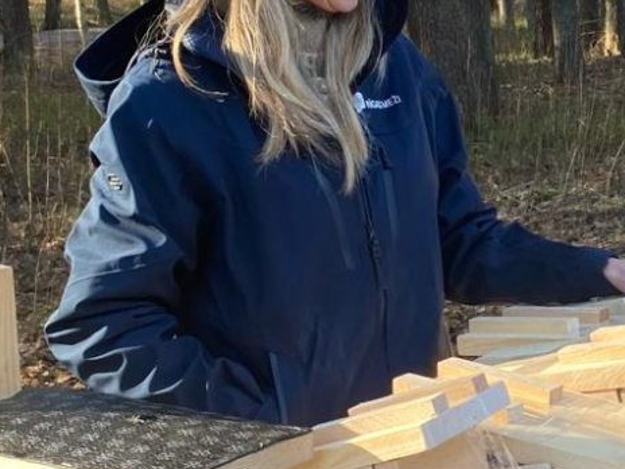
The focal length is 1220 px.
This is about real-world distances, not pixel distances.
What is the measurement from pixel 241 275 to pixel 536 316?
77 centimetres

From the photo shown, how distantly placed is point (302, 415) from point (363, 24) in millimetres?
688

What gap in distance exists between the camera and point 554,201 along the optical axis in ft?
27.5

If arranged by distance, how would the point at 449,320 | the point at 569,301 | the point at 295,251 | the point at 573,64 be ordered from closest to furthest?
1. the point at 295,251
2. the point at 569,301
3. the point at 449,320
4. the point at 573,64

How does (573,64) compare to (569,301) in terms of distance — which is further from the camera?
(573,64)

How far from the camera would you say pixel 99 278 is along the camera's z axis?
1874mm

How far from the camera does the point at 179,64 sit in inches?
76.4

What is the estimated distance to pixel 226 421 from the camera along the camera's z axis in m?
1.52

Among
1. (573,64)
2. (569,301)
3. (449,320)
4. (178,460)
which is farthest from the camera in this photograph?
(573,64)

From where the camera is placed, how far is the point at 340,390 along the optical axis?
2.09 metres

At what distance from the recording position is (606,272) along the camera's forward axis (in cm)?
234

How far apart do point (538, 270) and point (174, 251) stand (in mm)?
820

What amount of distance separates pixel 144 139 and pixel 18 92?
10386 mm

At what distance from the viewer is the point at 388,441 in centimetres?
144

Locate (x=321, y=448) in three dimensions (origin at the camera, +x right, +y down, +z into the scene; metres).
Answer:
(0.01, 0.26, 1.50)

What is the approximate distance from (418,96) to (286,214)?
0.44m

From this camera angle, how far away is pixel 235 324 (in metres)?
2.03

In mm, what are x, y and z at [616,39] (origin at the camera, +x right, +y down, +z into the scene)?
(4272, -2751, 16856)

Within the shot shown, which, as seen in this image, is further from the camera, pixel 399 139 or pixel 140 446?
pixel 399 139

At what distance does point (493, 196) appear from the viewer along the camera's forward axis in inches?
337

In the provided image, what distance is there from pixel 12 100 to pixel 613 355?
10654 mm

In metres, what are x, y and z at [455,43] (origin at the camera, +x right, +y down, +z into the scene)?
(1.25, -1.67, 10.60)

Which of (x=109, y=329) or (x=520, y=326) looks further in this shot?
(x=520, y=326)
